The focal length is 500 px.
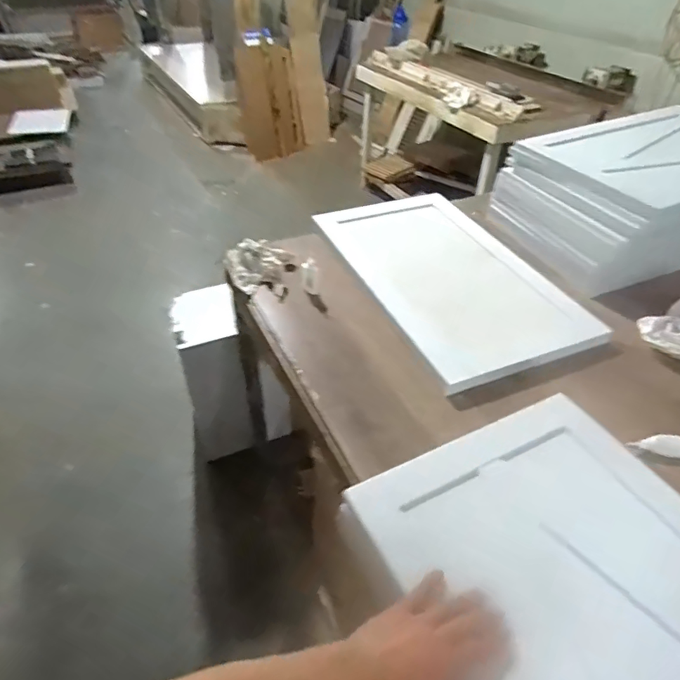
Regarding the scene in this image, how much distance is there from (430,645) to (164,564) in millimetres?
1665

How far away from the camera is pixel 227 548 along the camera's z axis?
6.254ft

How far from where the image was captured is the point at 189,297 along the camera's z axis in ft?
5.03

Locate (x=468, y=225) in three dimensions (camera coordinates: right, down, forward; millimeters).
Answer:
(338, -301, 1301)

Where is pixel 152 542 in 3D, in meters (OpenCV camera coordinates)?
(-0.702, 0.760, 1.861)

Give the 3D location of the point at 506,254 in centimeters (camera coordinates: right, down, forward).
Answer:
(39.4, -20.2, 117.5)

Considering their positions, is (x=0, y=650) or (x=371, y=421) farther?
(x=0, y=650)

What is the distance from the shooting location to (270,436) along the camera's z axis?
176.2cm

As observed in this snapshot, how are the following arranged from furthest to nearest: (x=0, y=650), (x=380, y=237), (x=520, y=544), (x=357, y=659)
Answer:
(x=0, y=650)
(x=380, y=237)
(x=520, y=544)
(x=357, y=659)

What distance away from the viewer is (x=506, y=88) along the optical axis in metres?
2.46

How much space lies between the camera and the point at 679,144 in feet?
4.07

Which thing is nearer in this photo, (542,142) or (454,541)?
(454,541)

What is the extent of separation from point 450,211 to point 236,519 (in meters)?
1.39

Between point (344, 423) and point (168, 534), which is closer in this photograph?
point (344, 423)

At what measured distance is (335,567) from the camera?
56.84 inches

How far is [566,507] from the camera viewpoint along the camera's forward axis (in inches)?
25.17

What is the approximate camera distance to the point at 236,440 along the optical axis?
191.9cm

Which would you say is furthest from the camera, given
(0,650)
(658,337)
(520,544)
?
(0,650)

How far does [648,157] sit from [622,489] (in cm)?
91.1

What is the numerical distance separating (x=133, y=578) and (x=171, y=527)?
208 mm

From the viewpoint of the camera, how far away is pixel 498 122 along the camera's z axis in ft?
7.75

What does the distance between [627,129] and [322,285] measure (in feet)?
3.15

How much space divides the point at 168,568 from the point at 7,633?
507 mm
